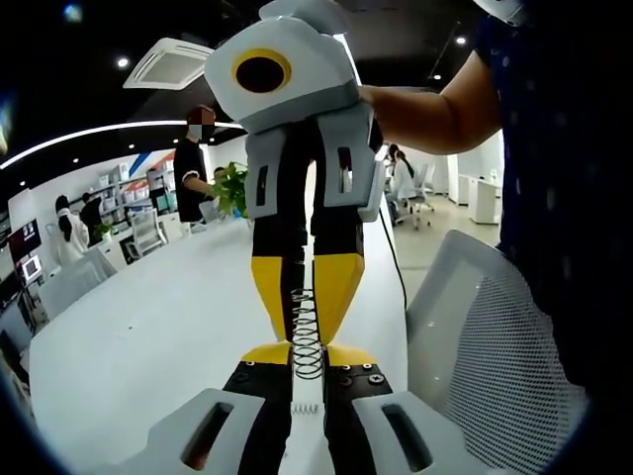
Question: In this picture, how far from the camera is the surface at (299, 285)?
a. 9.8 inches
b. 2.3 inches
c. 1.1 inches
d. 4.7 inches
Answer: d

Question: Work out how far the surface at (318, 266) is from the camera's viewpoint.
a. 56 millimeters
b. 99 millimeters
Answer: b

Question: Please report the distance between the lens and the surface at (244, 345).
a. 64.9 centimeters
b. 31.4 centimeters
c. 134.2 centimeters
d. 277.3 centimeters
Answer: b

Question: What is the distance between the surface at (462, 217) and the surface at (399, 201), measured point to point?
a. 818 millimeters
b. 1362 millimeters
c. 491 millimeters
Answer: b

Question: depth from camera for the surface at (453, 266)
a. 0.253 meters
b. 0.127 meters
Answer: a

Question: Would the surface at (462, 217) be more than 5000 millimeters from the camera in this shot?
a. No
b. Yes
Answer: a

